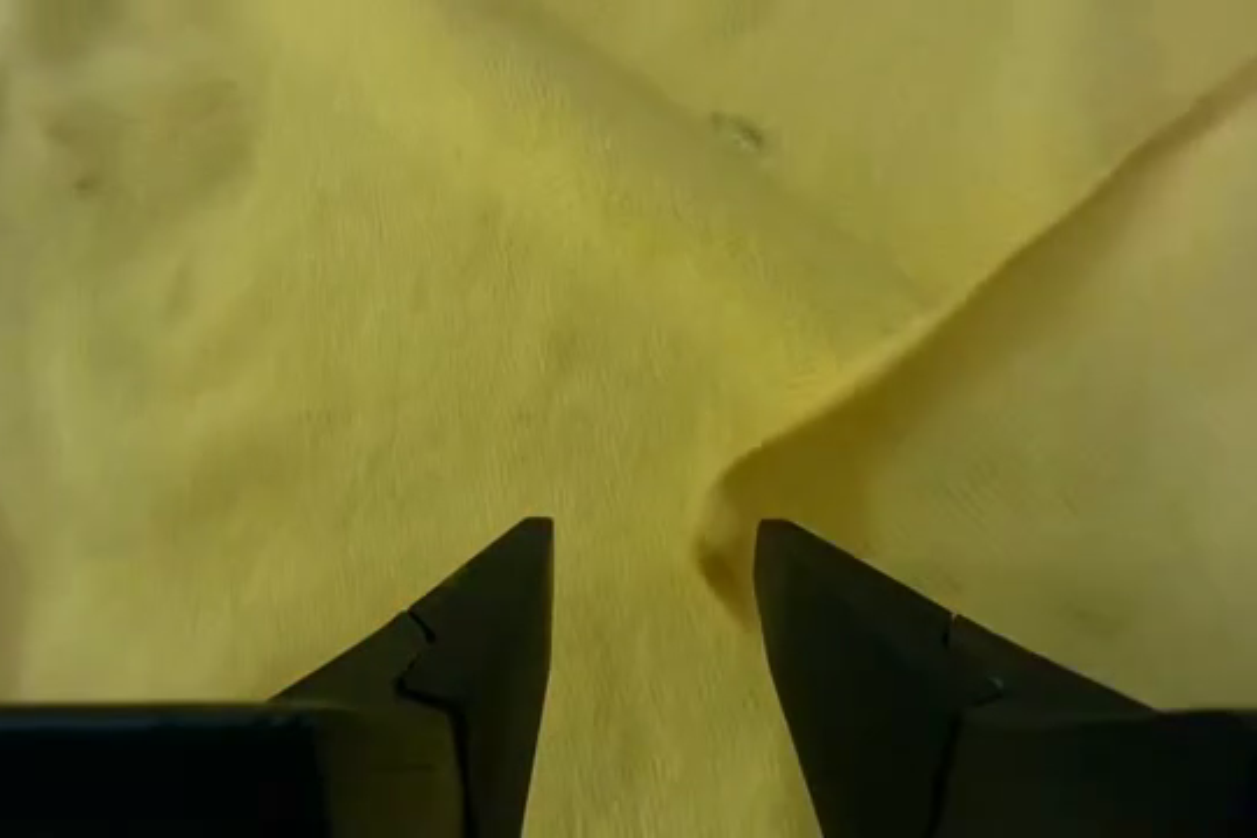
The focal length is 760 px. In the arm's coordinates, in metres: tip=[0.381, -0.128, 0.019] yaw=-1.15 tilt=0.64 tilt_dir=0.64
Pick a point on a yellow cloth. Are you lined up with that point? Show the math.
Yellow cloth: pixel (352, 278)
Where the gripper would land, going straight down: (678, 567)
Error right in the image ≈ -0.062 m
Error up in the image ≈ 0.057 m
Image right, in the arm's axes = (cos(yaw), sin(yaw)) = (cos(-1.15), sin(-1.15)) = (0.408, -0.913)
Image up, in the arm's axes = (-sin(yaw), cos(yaw)) = (0.913, 0.408)
Move = error right × image right + error up × image up = -0.062 × (0.408, -0.913) + 0.057 × (0.913, 0.408) = (0.027, 0.080) m
New position = tip + move = (0.381, -0.128) + (0.027, 0.080) = (0.408, -0.048) m
Distance to move = √(0.027² + 0.080²) = 0.084 m
Lined up (within 0.02 m)? 0.084 ≥ 0.02, so no
